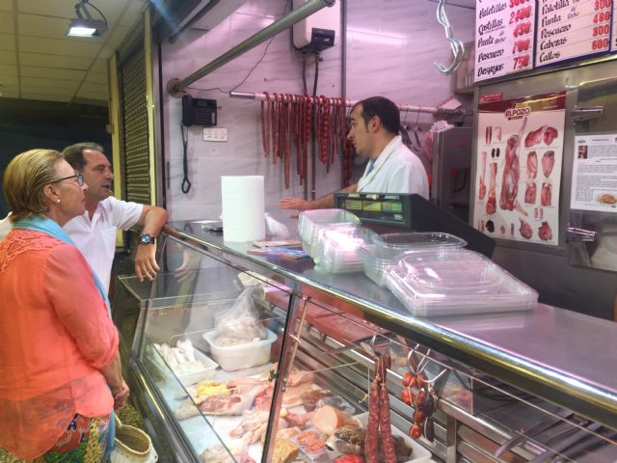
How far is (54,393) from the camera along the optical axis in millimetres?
1923

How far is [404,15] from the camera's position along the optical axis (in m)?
5.14

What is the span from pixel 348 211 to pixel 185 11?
2.49m

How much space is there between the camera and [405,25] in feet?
16.9

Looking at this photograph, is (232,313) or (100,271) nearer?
(232,313)

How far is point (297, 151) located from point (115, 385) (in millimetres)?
2856

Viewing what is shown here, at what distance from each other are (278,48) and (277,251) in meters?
3.30

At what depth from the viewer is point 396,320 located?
997 mm

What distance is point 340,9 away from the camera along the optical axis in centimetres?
475

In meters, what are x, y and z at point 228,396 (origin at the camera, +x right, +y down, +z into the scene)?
(-0.37, 0.75, 2.21)

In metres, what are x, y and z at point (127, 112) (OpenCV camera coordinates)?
(-2.06, -1.36, 5.53)

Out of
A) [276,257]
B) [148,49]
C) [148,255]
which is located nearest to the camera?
[276,257]

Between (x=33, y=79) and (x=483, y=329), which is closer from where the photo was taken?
(x=483, y=329)

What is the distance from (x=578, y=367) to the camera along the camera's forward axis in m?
0.72

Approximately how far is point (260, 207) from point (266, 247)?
0.35m

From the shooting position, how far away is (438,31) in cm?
535

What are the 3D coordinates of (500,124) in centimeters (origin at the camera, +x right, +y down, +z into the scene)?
(139, -77, 350)

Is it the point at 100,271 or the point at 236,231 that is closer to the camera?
the point at 236,231

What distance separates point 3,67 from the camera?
6172 mm

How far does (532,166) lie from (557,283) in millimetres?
795

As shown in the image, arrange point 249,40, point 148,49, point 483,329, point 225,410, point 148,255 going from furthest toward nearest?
point 148,49 > point 148,255 > point 249,40 > point 225,410 > point 483,329

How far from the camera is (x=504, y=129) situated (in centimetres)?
347

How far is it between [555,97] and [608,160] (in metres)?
0.56
